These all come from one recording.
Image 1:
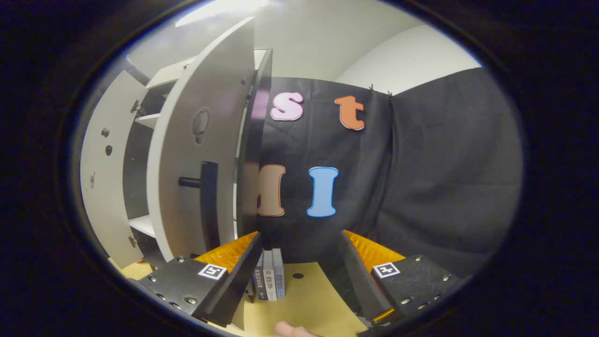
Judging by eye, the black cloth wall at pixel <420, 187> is 59.3 cm from the camera.
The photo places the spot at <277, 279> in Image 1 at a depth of 41.6 cm.
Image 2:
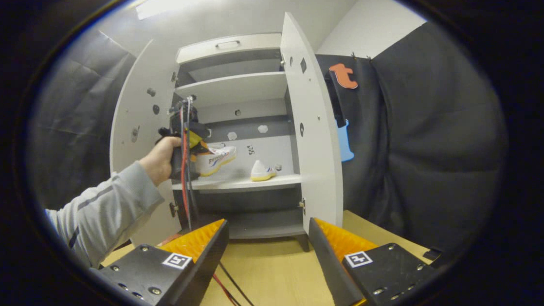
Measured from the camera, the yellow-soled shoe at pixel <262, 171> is 52.3 cm away.
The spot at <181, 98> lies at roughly 60.2 cm from the camera.
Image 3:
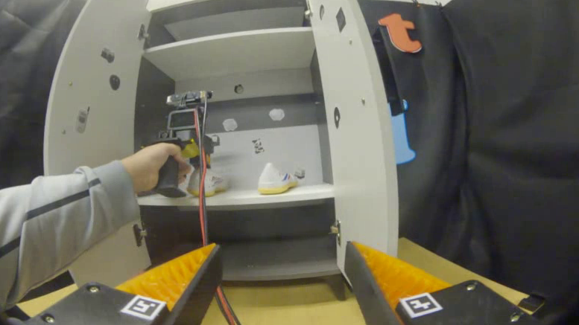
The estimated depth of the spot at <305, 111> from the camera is 80.2 cm.
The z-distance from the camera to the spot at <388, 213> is 24.3 cm.
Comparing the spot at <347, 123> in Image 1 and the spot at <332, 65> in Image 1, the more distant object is the spot at <332, 65> in Image 1.
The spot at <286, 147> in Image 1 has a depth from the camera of 79.4 cm.
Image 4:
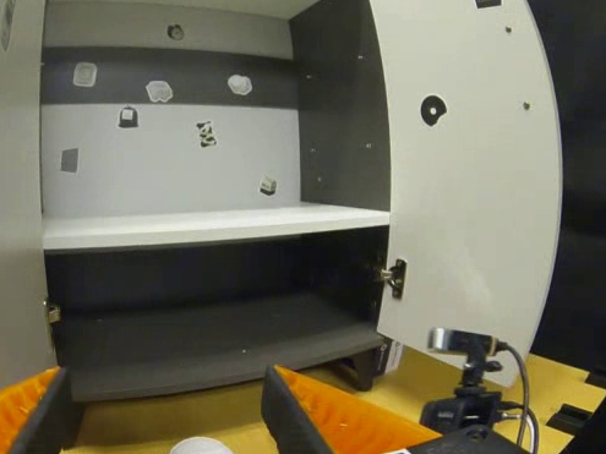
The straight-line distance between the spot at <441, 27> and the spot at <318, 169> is 36.4 cm.
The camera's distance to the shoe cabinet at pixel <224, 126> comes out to 66.8 cm.
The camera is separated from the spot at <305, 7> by 63.5 cm.
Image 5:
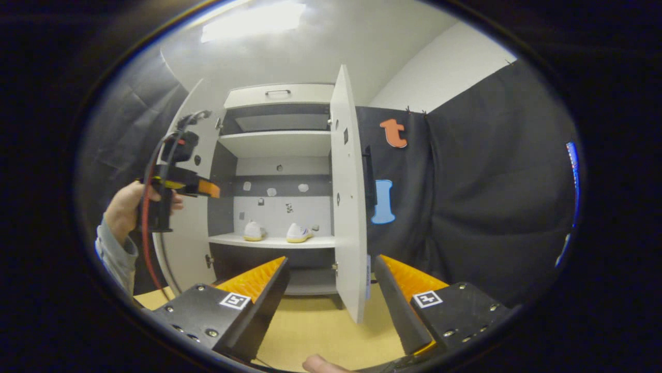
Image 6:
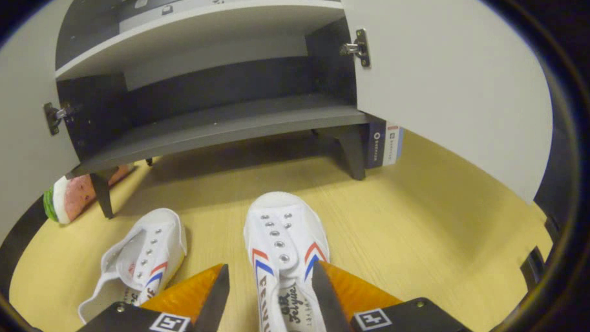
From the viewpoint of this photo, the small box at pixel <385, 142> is 35.2 cm away.
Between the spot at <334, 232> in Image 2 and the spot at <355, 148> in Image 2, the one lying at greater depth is the spot at <355, 148> in Image 2.
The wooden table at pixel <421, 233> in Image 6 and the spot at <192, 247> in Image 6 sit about 28.8 cm from each other.
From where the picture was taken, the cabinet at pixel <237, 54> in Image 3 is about 63.5 cm away.
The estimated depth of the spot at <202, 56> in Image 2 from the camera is 54.1 cm.
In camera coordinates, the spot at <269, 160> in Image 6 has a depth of 41.3 cm.
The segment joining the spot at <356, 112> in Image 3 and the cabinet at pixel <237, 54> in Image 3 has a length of 49.4 cm.
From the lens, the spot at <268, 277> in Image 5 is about 10.5 cm away.
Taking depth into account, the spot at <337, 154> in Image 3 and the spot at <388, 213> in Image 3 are 22.0 cm apart.
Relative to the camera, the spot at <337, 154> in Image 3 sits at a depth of 44.7 cm.
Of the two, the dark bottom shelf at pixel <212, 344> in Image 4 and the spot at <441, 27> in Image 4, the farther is the dark bottom shelf at pixel <212, 344> in Image 4.
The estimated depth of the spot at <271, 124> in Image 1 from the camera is 79.0 cm.
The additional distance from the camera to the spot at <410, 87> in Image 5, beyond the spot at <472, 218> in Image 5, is 55.2 cm.
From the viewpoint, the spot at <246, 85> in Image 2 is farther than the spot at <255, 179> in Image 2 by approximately 9.5 cm.
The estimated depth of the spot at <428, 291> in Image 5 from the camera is 6.7 cm.
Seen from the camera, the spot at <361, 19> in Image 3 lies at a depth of 25.2 cm.
